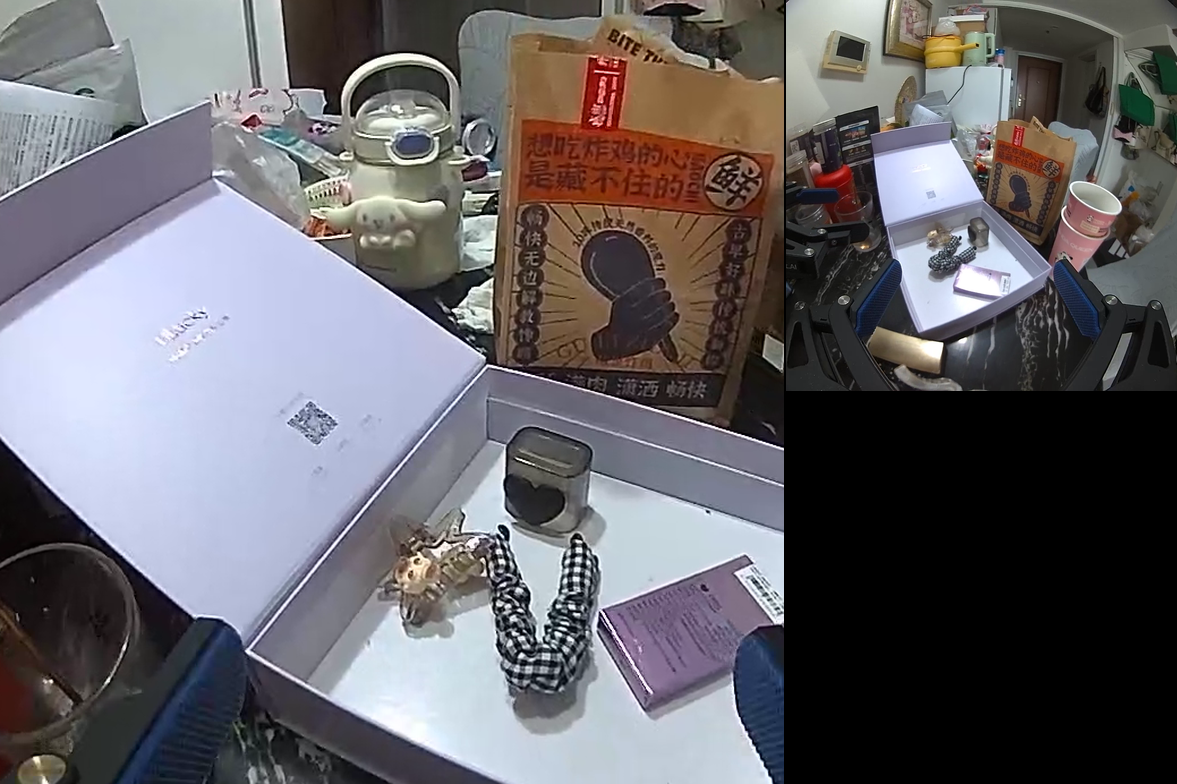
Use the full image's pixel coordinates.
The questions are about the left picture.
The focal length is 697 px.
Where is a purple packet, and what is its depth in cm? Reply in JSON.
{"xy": [685, 629], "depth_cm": 30.7}
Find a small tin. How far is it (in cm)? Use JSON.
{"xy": [546, 482], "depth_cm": 35.6}
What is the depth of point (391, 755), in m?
0.249
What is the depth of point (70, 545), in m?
0.228
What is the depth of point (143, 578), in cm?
26.0
